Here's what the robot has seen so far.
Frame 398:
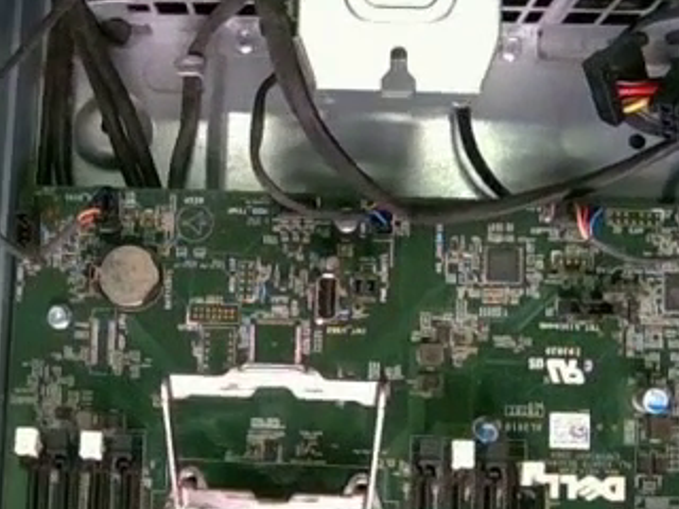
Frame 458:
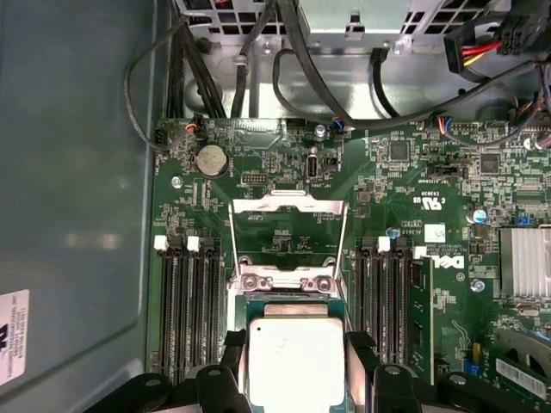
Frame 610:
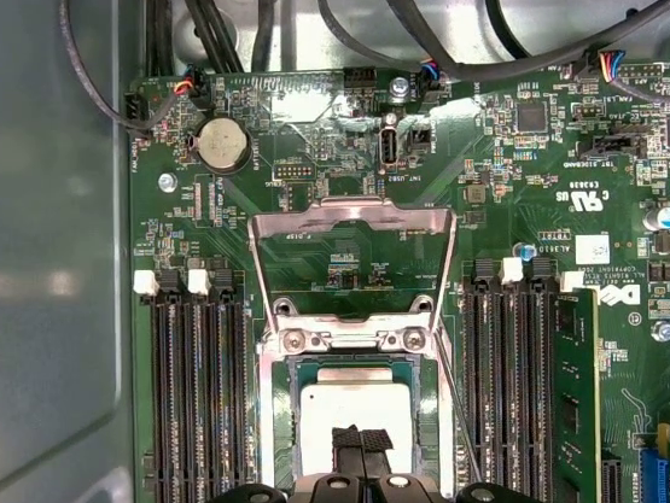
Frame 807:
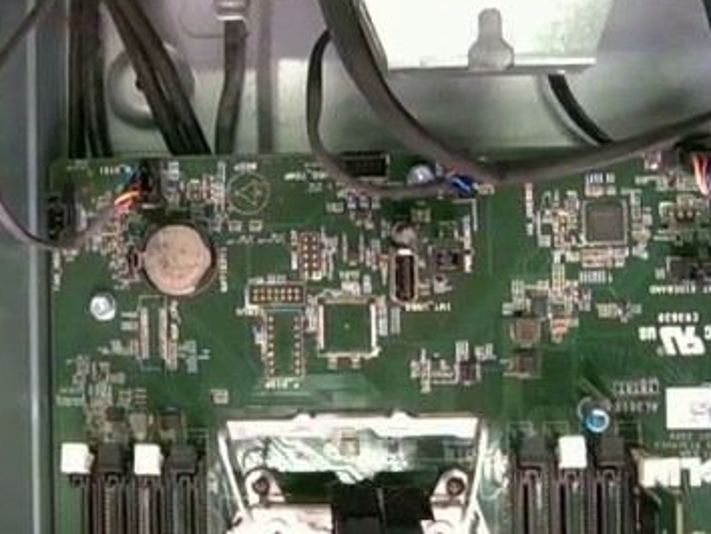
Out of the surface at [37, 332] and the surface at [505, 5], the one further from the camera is the surface at [37, 332].
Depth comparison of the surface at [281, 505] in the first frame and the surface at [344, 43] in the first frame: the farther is the surface at [281, 505] in the first frame.
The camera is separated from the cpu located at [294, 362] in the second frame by 15 cm.
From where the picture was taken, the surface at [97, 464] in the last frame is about 22 cm away.
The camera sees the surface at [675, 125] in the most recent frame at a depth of 22 cm.
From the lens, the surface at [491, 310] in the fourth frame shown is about 23 cm away.
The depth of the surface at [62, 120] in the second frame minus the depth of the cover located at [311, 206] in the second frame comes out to -8 cm.
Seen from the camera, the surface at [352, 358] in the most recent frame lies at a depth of 23 cm.
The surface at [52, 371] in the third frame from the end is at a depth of 14 cm.
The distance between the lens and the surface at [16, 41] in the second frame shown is 11 cm.
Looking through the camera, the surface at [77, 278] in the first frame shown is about 27 cm away.
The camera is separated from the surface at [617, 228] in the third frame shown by 19 cm.
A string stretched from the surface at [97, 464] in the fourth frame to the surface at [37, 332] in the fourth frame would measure 4 cm.
